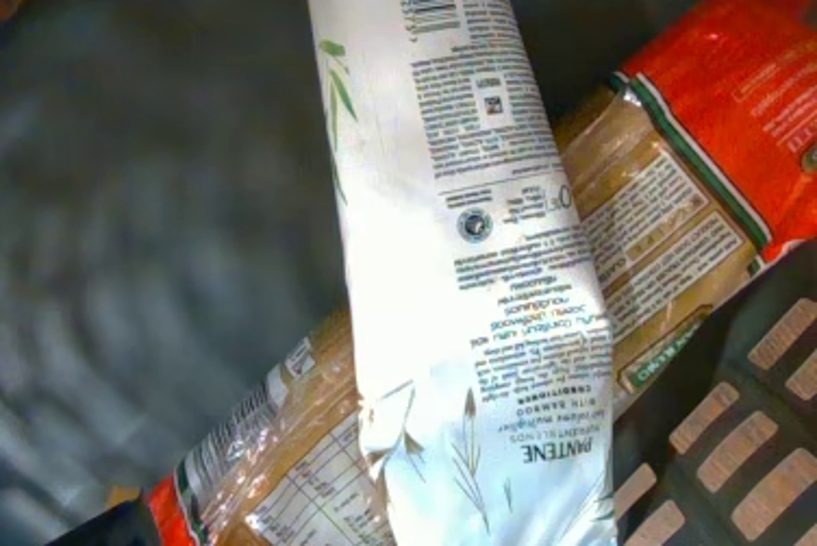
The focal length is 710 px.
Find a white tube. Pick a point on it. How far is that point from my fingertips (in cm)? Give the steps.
Where the fingertips would meet: pixel (499, 536), depth: about 9.5 cm
White tube: pixel (463, 286), depth: about 17.6 cm
Forward = object depth - fingertip depth = 17.6 - 9.5 = 8.1 cm
Right of the fingertips: about -1.0 cm
Down from the fingertips: about -3.4 cm
Straight-line distance = sqrt(forward^2 + right^2 + down^2) = sqrt(8.1^2 + (-1.0)^2 + (-3.4)^2) = 8.8 cm
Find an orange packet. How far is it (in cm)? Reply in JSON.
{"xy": [765, 92], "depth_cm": 18.3}
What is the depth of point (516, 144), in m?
0.175
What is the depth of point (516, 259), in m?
0.176
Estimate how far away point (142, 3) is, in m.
0.217
